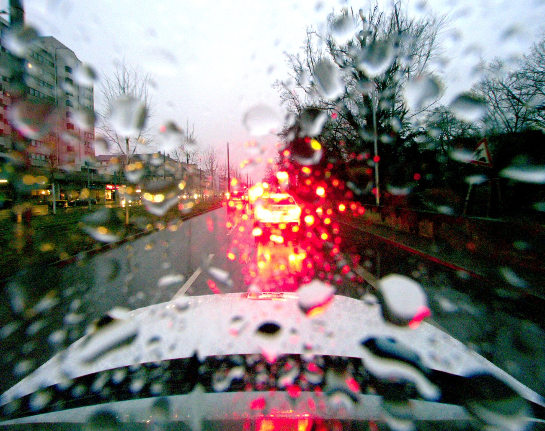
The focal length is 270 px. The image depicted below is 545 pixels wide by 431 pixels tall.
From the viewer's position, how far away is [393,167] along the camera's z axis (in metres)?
15.4

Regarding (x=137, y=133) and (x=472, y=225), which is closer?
(x=472, y=225)

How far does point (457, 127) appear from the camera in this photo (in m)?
7.19

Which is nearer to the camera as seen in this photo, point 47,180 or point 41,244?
point 41,244

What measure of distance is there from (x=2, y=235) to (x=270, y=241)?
31.9 ft

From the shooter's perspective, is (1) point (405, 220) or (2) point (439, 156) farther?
(1) point (405, 220)

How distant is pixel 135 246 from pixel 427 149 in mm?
8617

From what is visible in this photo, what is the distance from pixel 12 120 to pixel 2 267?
3.36m

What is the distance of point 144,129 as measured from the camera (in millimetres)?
11403

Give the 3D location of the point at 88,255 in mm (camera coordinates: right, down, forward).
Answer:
(-4524, 959, 6448)

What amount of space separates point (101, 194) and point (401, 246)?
69897 mm

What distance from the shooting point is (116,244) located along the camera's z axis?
301 inches

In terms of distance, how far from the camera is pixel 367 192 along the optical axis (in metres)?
16.4

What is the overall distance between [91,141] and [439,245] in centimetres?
9003

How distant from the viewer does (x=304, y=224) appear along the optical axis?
9907mm

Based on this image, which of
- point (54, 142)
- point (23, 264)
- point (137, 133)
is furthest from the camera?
point (54, 142)

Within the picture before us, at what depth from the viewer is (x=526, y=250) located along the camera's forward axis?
16.8 feet

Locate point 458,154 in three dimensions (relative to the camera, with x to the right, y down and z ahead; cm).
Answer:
(494, -162, 733)

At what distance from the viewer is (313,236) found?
31.4ft

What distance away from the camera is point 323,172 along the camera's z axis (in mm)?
26045

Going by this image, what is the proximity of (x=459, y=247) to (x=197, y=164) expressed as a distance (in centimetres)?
1824

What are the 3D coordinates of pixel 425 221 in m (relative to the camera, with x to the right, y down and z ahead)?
(4.39, 0.14, 8.03)

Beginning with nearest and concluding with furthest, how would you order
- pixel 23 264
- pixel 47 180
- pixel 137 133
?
1. pixel 23 264
2. pixel 137 133
3. pixel 47 180
